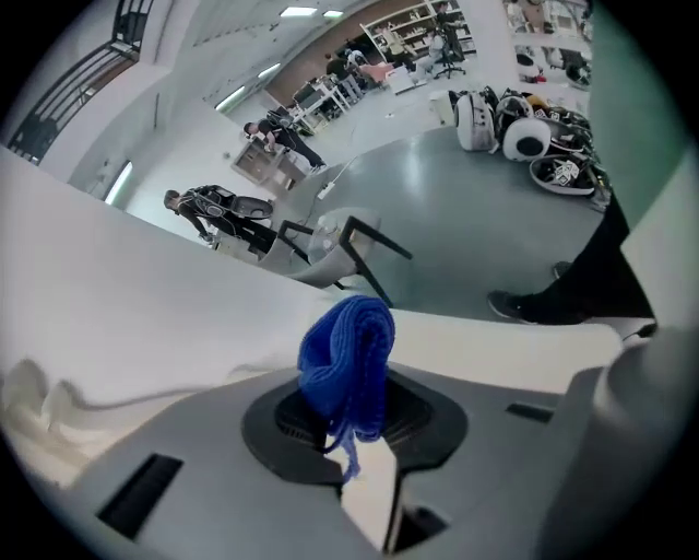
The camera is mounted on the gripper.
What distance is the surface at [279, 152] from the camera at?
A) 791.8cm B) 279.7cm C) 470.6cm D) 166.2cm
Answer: B) 279.7cm
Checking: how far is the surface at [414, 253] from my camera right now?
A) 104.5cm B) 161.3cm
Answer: A) 104.5cm
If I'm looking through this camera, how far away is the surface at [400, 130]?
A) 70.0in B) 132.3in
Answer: A) 70.0in
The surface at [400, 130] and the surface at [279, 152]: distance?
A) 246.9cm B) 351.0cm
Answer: A) 246.9cm
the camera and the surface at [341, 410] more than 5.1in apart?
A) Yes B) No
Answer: B) No
